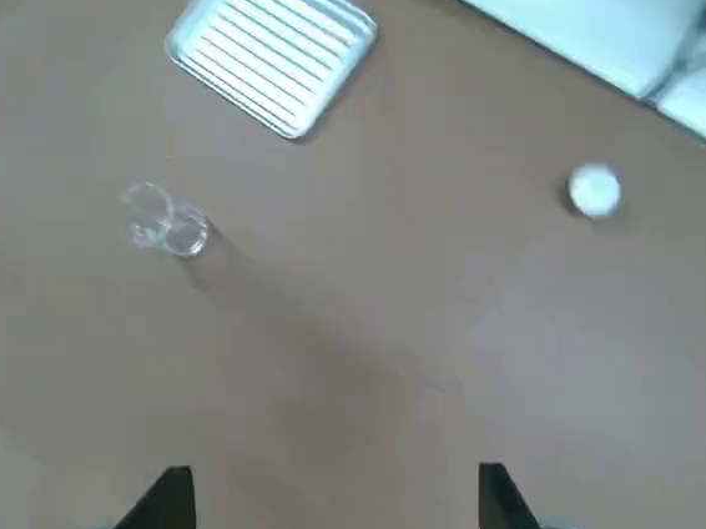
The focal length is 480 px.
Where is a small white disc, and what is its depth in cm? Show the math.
Position in the image: (594, 184)
Opposite edges: (572, 202), (616, 180)
Span in the image = sqrt((616 - 572)**2 + (202 - 180)**2) = 49 px
Physical span ~ 5.2 cm
Depth = focal length * physical span / span in the image = 480 * 5.2 / 49 = 50.9 cm
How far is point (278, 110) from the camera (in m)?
0.663
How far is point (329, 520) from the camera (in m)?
0.601
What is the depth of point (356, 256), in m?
0.626
